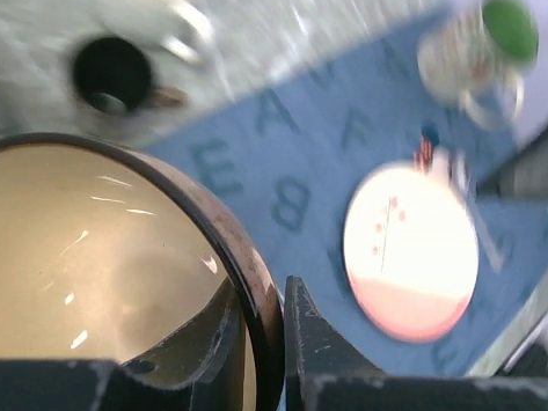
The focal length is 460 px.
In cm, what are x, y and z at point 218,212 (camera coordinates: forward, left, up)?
(12.9, 1.6, -0.2)

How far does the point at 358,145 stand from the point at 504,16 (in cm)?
23.5

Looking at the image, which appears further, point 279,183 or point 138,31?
point 279,183

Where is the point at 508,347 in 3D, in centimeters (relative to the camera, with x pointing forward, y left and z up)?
(59.9, -32.2, -19.6)

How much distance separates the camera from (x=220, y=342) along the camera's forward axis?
8.9 cm

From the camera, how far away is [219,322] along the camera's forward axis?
0.10 metres

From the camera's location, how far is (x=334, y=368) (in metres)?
0.07

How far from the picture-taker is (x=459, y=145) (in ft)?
2.04

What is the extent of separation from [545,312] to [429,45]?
0.42m

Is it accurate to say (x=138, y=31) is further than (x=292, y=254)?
No

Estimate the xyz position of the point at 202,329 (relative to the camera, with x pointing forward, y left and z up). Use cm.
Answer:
(9.5, 1.5, -2.6)

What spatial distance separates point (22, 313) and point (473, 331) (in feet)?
1.81

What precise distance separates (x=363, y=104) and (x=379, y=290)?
8.89 inches

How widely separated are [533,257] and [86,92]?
627 mm

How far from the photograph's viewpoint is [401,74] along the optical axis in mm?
600

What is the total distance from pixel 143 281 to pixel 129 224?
0.02 meters

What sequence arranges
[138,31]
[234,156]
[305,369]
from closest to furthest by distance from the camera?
[305,369] < [138,31] < [234,156]

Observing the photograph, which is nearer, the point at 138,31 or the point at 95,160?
the point at 95,160

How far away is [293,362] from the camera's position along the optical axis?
0.08 metres

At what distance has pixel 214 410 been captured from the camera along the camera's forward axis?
0.249 ft

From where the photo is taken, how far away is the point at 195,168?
1.492 feet

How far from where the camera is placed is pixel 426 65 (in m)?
0.61

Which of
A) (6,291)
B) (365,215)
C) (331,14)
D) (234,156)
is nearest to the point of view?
(6,291)
